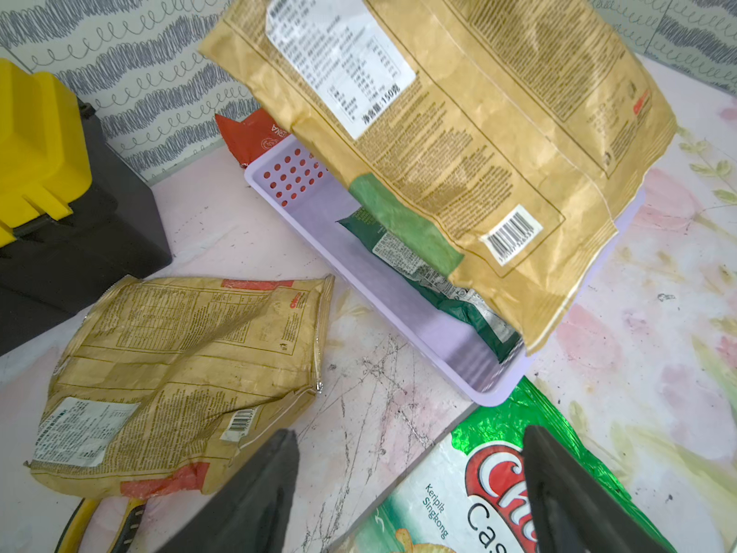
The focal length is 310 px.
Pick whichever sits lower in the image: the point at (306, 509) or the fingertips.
the point at (306, 509)
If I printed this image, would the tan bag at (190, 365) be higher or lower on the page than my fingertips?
higher
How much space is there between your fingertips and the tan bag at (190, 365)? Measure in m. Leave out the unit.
0.288
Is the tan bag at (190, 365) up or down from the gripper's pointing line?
down
